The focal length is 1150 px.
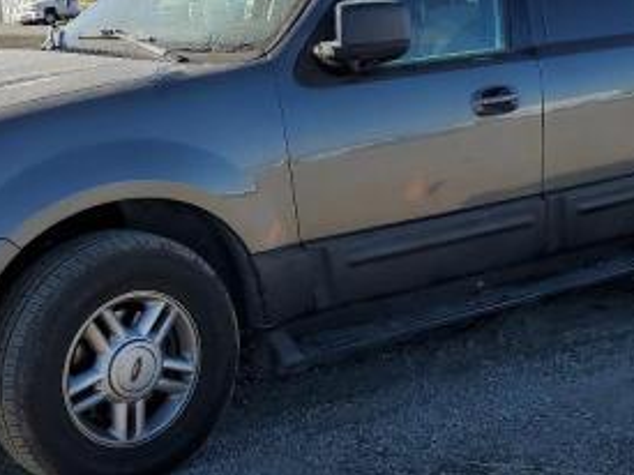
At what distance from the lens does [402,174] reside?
4.17m

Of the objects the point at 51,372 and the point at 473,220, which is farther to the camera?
the point at 473,220

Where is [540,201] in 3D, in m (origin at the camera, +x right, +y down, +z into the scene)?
(0.90, -0.15, 4.63)

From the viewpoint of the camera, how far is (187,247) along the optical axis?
3.82 metres

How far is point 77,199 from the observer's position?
348 centimetres

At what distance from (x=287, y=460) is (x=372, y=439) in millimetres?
331

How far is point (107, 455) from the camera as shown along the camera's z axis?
3.62 metres

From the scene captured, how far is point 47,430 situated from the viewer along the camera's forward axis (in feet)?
11.4

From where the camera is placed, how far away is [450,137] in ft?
14.0

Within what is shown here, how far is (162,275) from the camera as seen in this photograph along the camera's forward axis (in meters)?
3.62

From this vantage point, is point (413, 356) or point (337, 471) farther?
point (413, 356)

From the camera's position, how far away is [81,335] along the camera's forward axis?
355 centimetres

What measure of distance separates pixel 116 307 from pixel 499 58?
6.03ft

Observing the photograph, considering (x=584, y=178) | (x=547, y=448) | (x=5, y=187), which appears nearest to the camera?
(x=5, y=187)

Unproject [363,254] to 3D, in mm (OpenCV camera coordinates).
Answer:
(164, 61, 4124)

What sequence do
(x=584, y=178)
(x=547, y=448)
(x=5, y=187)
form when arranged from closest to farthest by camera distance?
1. (x=5, y=187)
2. (x=547, y=448)
3. (x=584, y=178)

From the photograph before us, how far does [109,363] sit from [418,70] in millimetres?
1571

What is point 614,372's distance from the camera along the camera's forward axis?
184 inches

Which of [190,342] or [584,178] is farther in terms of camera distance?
[584,178]

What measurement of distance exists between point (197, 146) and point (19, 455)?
1.11 m

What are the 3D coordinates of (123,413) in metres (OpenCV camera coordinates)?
(-0.62, 0.56, 3.66)

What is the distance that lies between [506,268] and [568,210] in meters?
0.38

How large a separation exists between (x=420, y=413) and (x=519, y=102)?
4.14ft
